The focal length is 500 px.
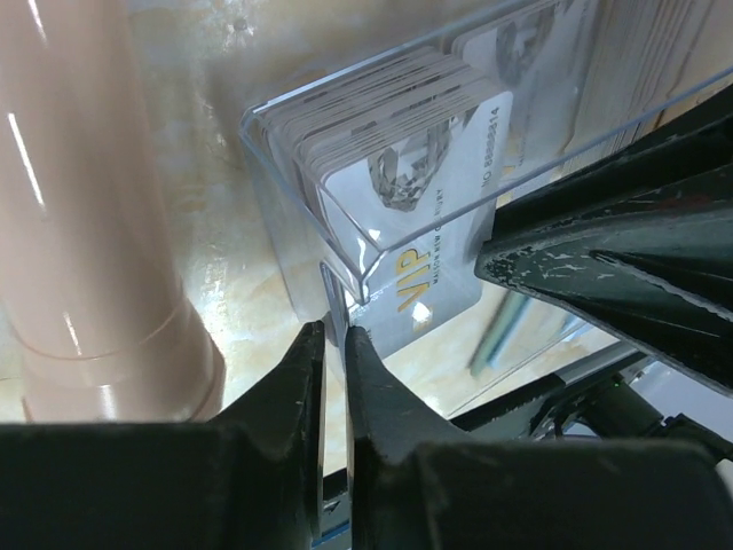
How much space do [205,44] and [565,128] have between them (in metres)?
0.14

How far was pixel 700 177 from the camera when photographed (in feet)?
0.37

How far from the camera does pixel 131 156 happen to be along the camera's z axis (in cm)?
8.4

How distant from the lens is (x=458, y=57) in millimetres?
131

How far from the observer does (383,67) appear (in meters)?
0.13

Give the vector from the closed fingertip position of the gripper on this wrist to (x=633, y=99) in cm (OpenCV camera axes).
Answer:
(9.9, -7.8, 2.0)

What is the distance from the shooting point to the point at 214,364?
0.12m

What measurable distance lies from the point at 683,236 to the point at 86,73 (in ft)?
0.42

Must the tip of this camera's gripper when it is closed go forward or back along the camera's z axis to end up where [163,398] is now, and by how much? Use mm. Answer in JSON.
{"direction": "back", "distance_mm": 40}

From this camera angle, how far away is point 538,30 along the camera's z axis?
152mm

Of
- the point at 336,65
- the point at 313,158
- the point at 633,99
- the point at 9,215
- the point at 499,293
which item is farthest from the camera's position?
the point at 499,293

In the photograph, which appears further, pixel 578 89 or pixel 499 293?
pixel 499 293

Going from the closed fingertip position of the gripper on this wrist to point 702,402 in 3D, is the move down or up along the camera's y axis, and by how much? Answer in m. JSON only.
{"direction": "down", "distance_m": 0.173}

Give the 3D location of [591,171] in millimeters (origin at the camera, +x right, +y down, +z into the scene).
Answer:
(63, -29, 144)

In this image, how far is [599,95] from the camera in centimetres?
17.9

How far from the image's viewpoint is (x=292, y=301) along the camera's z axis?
0.601 ft

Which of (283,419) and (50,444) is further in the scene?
(283,419)

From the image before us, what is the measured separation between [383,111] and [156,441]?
0.10 meters

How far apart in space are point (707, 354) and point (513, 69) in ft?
0.32

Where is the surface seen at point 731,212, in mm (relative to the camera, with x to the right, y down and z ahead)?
(75, -13, 107)

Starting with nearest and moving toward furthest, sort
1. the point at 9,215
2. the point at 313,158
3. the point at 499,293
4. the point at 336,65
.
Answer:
the point at 9,215 → the point at 313,158 → the point at 336,65 → the point at 499,293

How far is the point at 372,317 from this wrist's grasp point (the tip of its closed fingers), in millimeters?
13

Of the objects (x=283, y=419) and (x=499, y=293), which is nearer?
(x=283, y=419)

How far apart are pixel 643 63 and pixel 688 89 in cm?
1.6

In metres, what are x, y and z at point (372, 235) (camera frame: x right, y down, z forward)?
(0.001, -0.010, 0.124)

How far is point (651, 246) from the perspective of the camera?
0.13 meters

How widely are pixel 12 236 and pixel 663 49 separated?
0.585 feet
